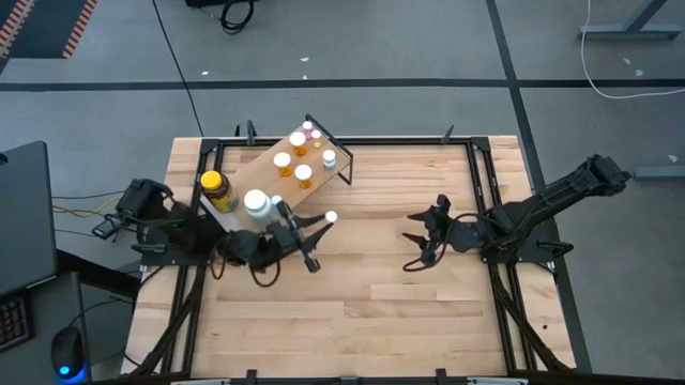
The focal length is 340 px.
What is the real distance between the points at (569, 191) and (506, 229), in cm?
14.9
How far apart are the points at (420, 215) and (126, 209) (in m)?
0.66
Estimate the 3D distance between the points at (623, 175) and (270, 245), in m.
0.79
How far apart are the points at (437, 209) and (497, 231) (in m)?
0.15
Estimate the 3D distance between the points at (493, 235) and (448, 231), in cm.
10.1
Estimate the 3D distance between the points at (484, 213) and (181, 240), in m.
0.74
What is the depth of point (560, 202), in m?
0.72
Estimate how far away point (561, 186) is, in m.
0.72
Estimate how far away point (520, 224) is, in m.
0.73
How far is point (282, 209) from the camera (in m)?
0.79
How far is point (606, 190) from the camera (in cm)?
72.2
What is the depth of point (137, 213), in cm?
66.3
